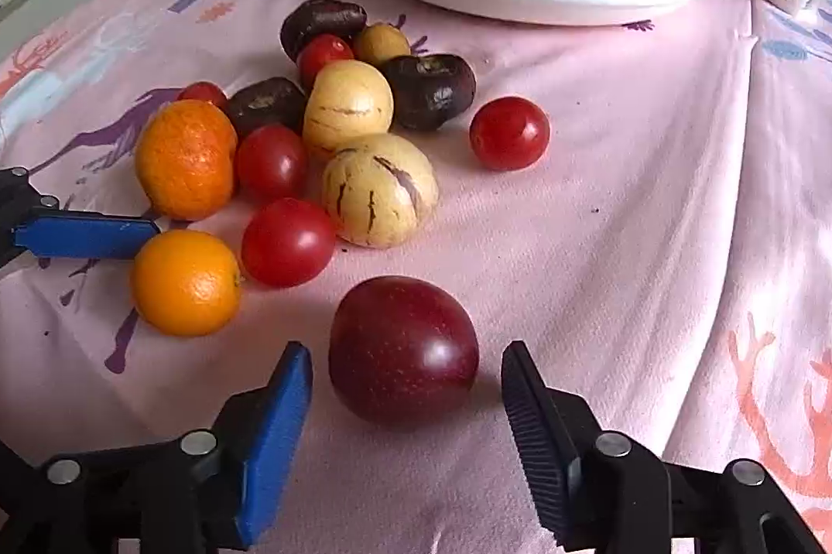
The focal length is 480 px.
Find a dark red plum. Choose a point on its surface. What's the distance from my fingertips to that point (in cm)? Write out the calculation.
Where the fingertips would meet: at (412, 364), depth ≈ 12.9 cm
Dark red plum: at (402, 349), depth ≈ 10.6 cm
Forward = object depth - fingertip depth = 10.6 - 12.9 = -2.3 cm
Right of the fingertips ≈ -0.2 cm
Down from the fingertips ≈ -1.0 cm
Distance = sqrt(forward^2 + right^2 + down^2) = sqrt((-2.3)^2 + (-0.2)^2 + (-1.0)^2) = 2.5 cm
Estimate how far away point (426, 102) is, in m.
0.188
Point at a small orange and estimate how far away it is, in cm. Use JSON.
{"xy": [186, 282], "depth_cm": 13.2}
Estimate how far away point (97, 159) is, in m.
0.219
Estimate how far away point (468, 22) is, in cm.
26.1
